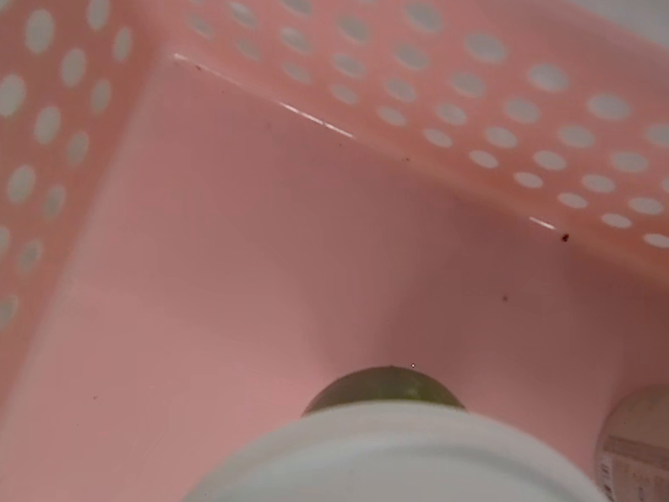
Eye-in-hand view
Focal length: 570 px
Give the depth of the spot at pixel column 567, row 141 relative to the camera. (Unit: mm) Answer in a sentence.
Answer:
From the lens, the spot at pixel column 567, row 141 is about 144 millimeters away.
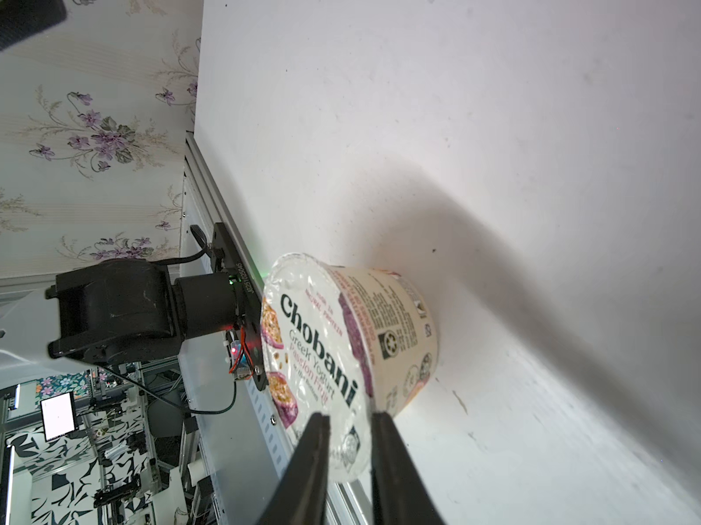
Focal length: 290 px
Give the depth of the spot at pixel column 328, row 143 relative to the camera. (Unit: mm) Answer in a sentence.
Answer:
From the lens, the spot at pixel column 328, row 143 is about 185 millimeters away.
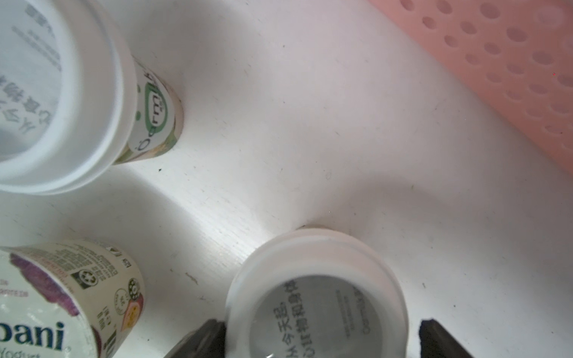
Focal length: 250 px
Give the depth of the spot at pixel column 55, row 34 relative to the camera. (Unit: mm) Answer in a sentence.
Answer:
From the lens, the spot at pixel column 55, row 34 is about 86 millimeters away.
